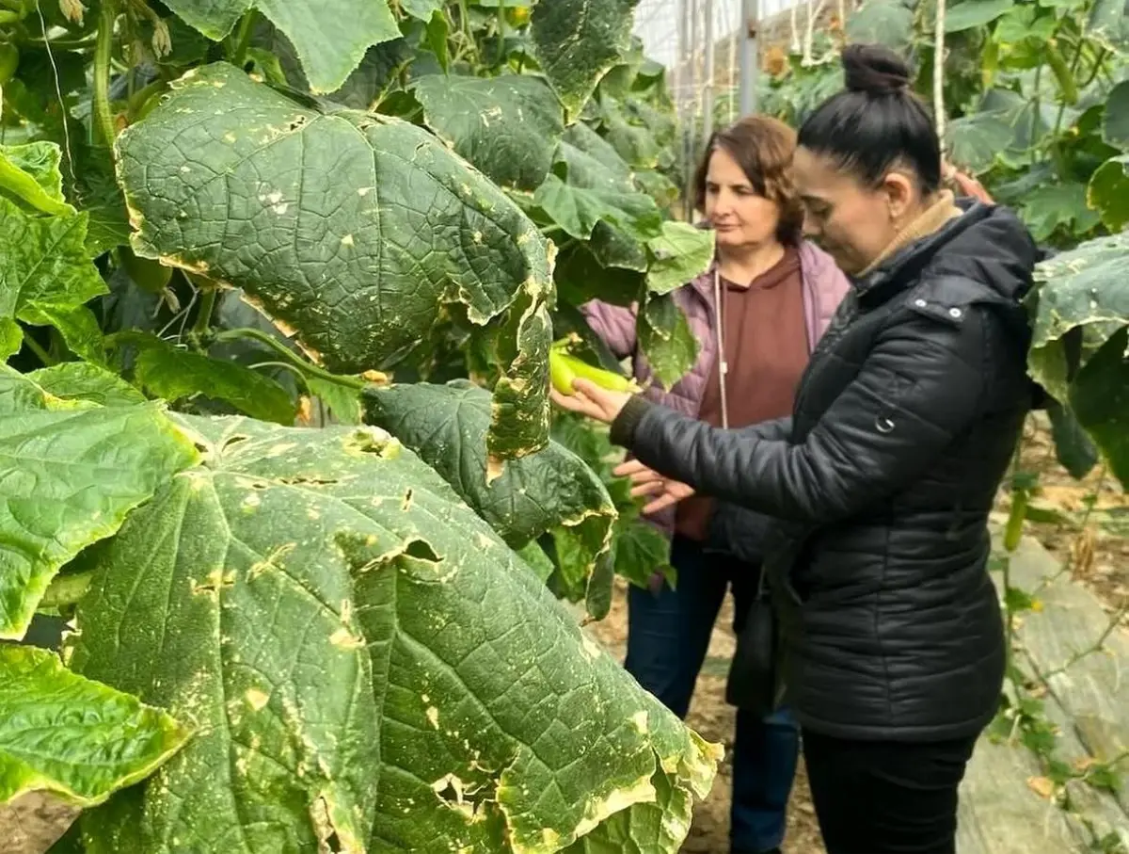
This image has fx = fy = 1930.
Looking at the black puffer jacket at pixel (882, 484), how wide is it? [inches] 17.5 in
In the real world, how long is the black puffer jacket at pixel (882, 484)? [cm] 63.4 cm
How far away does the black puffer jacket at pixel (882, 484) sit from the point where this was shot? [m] 2.162 m
